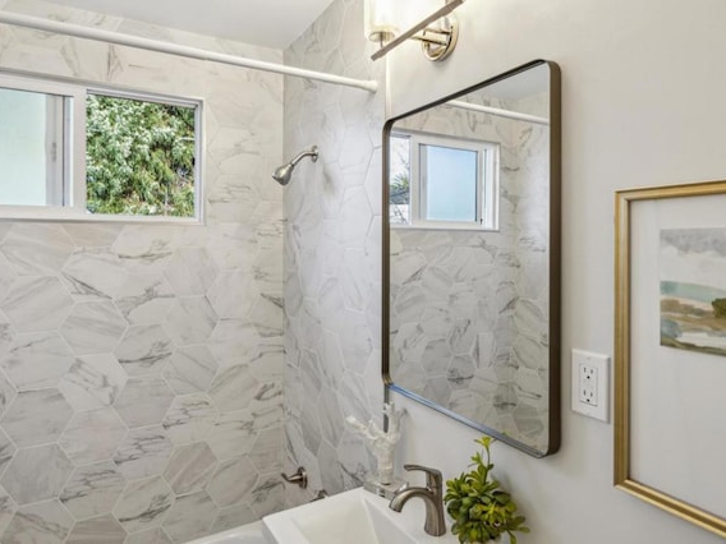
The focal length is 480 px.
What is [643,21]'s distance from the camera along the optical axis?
840 mm

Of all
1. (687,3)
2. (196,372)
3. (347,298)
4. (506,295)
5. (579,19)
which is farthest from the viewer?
(196,372)

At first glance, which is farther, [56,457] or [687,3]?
[56,457]

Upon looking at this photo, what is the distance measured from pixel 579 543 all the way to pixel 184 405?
5.86 ft

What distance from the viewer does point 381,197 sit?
1.63 meters

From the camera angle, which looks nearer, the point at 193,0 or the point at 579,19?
the point at 579,19

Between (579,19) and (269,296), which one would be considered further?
(269,296)

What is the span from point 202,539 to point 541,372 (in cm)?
177

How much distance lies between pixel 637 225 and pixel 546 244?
20 cm

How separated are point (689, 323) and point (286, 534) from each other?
3.46 ft

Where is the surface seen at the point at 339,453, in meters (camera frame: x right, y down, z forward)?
(-0.10, 0.73, 1.93)

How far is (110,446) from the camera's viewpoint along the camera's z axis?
81.8 inches

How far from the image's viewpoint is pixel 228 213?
2.30 meters

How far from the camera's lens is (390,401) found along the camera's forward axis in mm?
1598

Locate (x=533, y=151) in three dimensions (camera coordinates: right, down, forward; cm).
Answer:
(37, -26, 105)

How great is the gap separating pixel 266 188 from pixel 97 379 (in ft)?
3.79

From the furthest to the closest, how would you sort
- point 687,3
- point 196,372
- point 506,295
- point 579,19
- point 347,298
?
point 196,372 → point 347,298 → point 506,295 → point 579,19 → point 687,3

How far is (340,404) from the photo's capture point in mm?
1915

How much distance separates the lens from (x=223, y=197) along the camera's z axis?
2.29 meters

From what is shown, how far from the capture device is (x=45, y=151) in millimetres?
2035

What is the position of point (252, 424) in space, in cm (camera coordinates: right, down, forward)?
(-55, 76, 239)

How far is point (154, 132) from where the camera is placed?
240 cm

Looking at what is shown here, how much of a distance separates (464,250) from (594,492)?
62 cm
